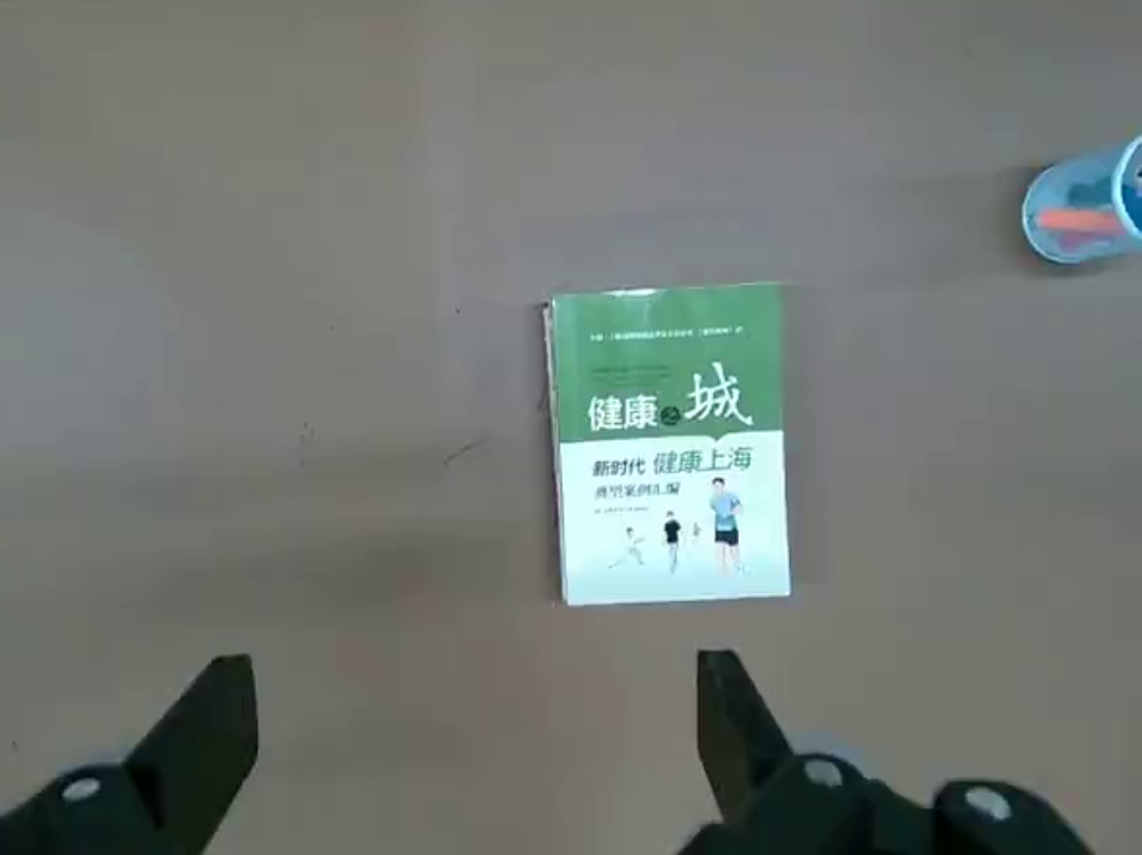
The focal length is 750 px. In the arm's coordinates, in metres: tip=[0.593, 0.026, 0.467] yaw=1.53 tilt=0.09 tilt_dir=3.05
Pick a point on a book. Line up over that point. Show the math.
Book: pixel (666, 379)
Where the gripper would land: (513, 443)
Error right in the picture: about 0.116 m
Error up in the picture: about 0.053 m
Picture right, in the arm's axes = (cos(yaw), sin(yaw)) = (cos(1.53), sin(1.53)) = (0.041, 0.999)
Picture up, in the arm's axes = (-sin(yaw), cos(yaw)) = (-0.999, 0.041)
Move = error right * picture right + error up * picture up = 0.116 * (0.041, 0.999) + 0.053 * (-0.999, 0.041) = (-0.048, 0.118) m
New position = tip + move = (0.593, 0.026) + (-0.048, 0.118) = (0.545, 0.144) m
Length of the move = sqrt((-0.048)^2 + 0.118^2) = 0.127 m
Lined up already (within 0.02 m)? 0.127 >= 0.02, so no
